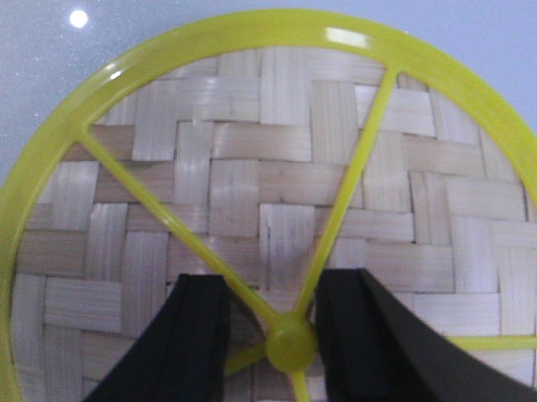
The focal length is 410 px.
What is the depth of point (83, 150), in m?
0.144
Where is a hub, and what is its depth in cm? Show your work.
Position in the image: (291, 339)
Opposite edges: (266, 342), (315, 342)
Size in the image = 315 - 266 = 49 px
Actual size ≈ 1.4 cm
Depth = focal length · actual size / size in the image = 410 · 1.4 / 49 = 11.7 cm
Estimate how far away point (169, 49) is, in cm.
14.7
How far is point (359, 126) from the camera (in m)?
0.140
